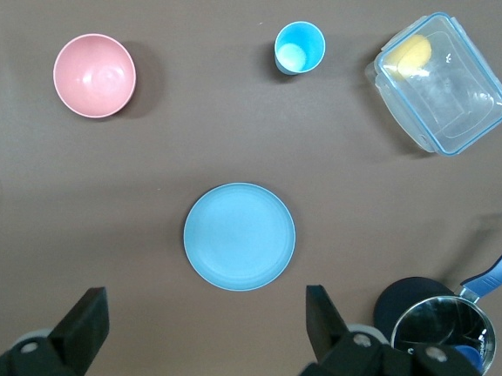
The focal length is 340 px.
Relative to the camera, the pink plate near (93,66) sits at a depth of 58.7 cm.
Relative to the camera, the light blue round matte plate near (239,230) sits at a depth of 62.3 cm.
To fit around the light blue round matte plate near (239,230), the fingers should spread 20.3 cm.
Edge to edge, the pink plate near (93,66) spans 13.4 cm.
